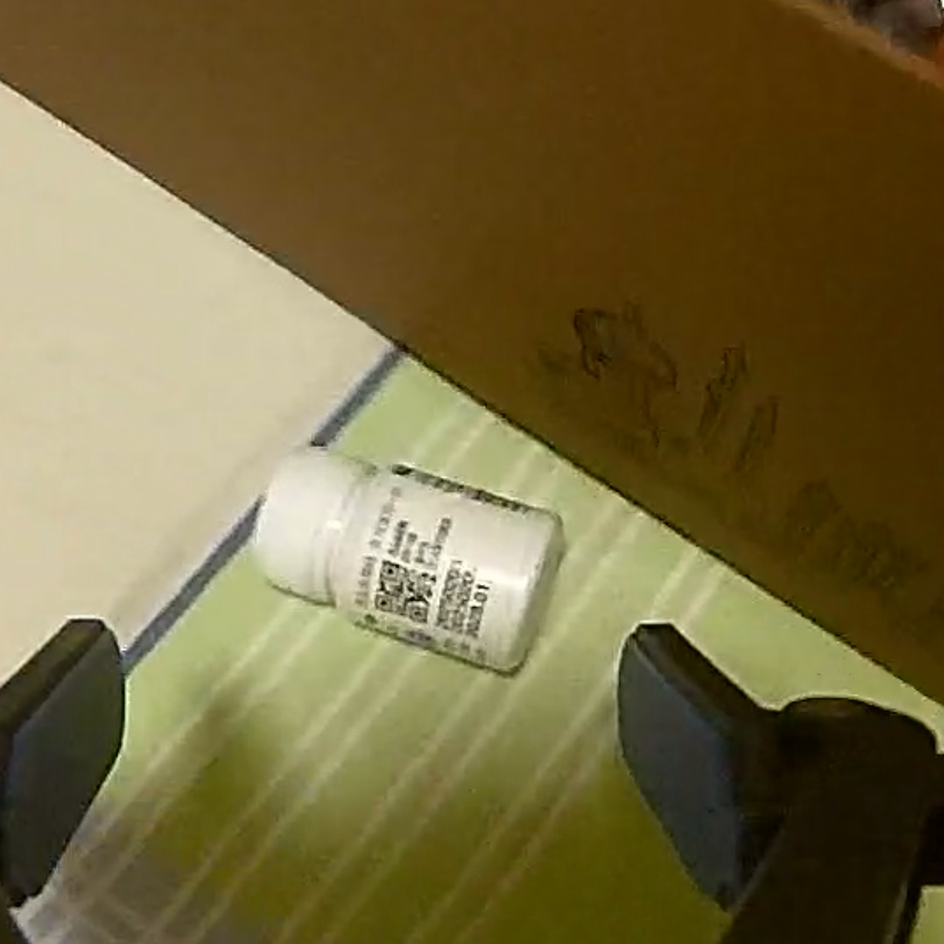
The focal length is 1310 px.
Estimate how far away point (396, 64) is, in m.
0.191
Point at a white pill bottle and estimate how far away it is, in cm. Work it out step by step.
Pixel: (435, 563)
Endpoints: (260, 506), (544, 599)
Span in the image = √((544 - 260)² + (599 - 506)²) = 299 px
Real span ≈ 4.9 cm
Depth = focal length · real span / span in the image = 1310 · 4.9 / 299 = 21.5 cm
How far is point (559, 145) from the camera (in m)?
0.180
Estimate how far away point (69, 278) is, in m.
0.262
